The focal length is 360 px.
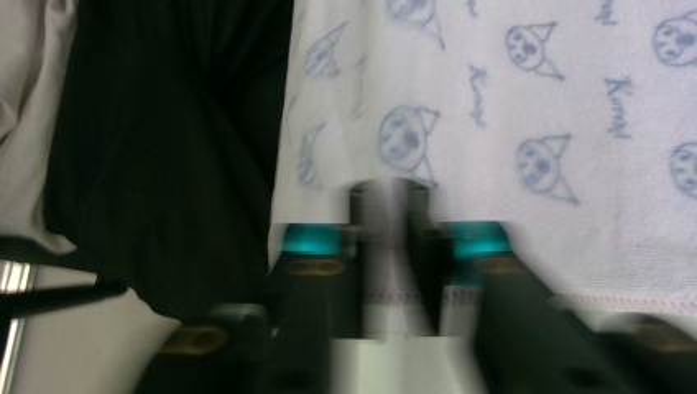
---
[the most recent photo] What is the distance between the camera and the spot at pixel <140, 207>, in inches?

12.2

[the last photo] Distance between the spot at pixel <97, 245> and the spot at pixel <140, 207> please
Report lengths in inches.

2.0

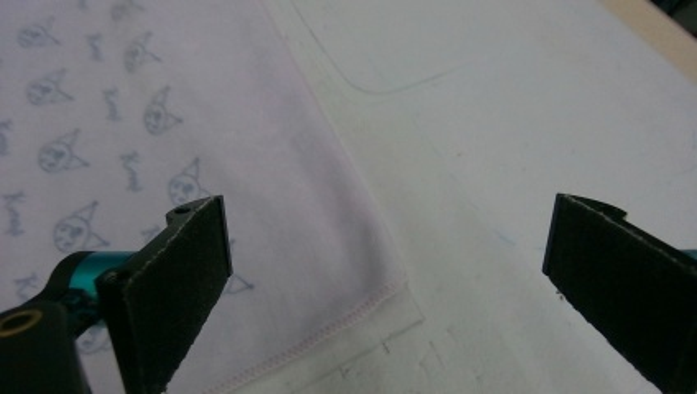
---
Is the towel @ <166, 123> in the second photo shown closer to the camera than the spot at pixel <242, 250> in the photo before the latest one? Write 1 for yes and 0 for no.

1

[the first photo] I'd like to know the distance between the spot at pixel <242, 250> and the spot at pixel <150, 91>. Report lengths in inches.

6.6

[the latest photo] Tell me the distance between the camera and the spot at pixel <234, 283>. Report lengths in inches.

7.1

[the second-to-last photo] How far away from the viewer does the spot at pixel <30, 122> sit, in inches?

11.7

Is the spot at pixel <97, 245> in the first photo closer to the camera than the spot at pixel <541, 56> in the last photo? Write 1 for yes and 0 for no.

0

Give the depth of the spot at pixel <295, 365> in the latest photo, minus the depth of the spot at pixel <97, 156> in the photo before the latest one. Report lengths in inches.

-5.6

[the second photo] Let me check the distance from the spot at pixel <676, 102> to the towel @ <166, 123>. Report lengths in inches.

13.5

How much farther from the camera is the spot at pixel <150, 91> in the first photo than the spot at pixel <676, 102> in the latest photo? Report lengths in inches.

2.7

